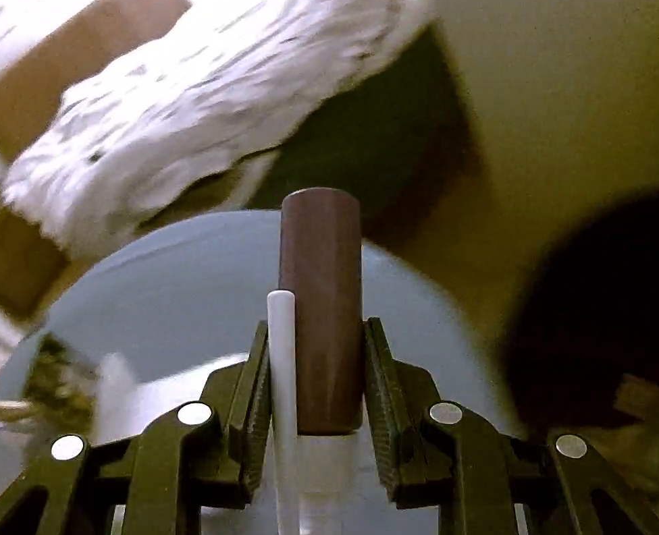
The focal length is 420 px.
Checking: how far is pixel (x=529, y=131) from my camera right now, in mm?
Approximately 514 mm
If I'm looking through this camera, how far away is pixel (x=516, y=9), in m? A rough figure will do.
Approximately 0.37 m
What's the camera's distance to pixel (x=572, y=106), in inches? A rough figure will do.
Approximately 17 in
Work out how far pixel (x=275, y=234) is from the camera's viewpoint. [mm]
Approximately 312 mm
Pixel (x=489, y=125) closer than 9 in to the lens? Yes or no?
No
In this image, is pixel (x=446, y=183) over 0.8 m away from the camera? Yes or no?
Yes
